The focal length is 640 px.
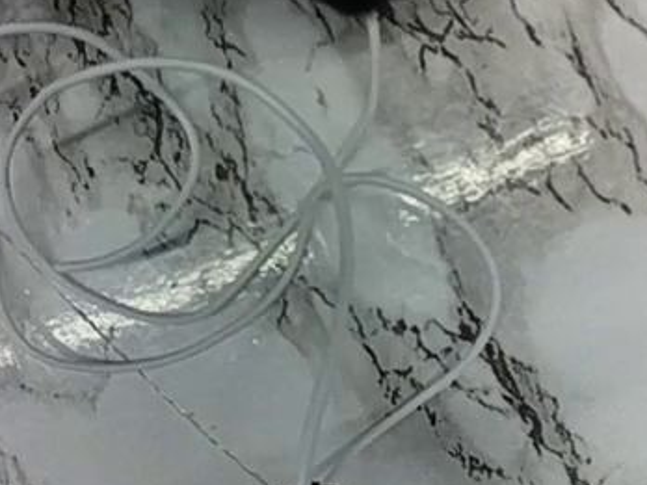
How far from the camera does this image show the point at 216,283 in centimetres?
12.1

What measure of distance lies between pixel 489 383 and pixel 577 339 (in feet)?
0.063

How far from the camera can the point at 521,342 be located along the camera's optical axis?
0.119 m

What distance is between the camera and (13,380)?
0.124 metres

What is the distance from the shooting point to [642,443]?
11.8 centimetres

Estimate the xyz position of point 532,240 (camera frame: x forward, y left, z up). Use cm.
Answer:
(11.8, -4.0, 0.0)

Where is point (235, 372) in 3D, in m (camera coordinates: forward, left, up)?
(0.121, 0.017, -0.025)

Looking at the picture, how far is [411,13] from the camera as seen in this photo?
11.9 centimetres

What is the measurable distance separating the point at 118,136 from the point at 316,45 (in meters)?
0.043

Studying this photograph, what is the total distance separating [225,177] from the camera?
0.397 ft

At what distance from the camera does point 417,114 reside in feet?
0.391

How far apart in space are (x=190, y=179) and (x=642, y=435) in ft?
0.346

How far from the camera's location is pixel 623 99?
0.117 m

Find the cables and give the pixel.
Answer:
(341, 188)

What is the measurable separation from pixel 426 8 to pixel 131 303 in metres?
0.082
